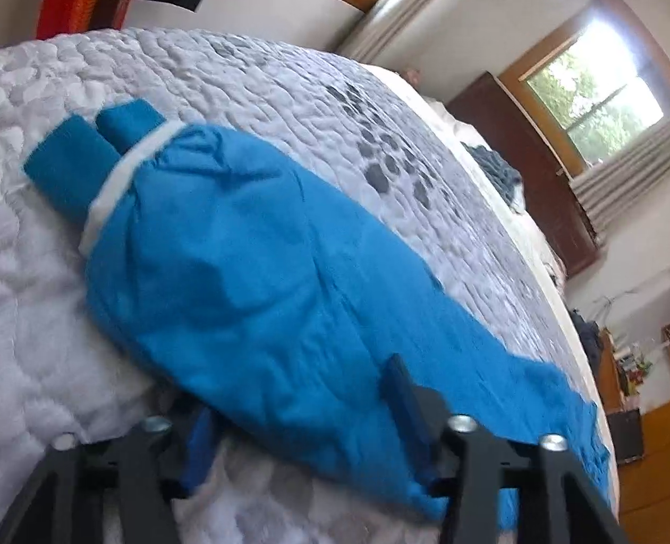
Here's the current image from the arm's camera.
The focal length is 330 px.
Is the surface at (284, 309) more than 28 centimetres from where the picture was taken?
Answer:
Nope.
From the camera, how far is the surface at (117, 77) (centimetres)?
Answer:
Depth: 15.1 centimetres.
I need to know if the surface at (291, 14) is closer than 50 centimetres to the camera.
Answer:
Nope.
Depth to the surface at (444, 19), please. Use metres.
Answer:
That's 1.977 metres.
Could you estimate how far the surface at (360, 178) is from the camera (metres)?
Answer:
Its depth is about 0.260 metres.
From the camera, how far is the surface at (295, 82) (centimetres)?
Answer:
Estimated at 28.4 centimetres.
